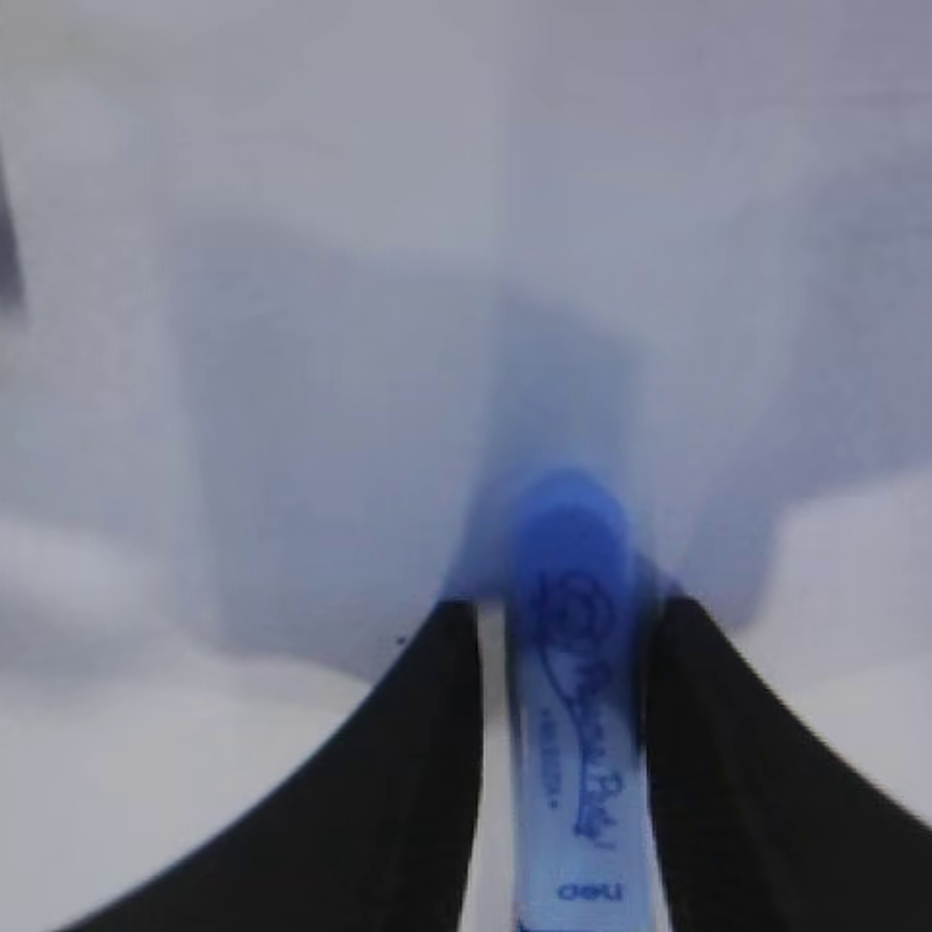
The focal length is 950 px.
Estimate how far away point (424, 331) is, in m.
0.101
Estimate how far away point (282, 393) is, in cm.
10.4
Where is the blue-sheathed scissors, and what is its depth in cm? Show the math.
Location: (569, 659)
Edges: (511, 702), (633, 700)
Apparent size = sqrt((633 - 511)**2 + (702 - 700)**2) = 122 px
Actual size ~ 1.4 cm
Depth = focal length * actual size / apparent size = 950 * 1.4 / 122 = 10.9 cm
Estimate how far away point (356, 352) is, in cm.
10.2
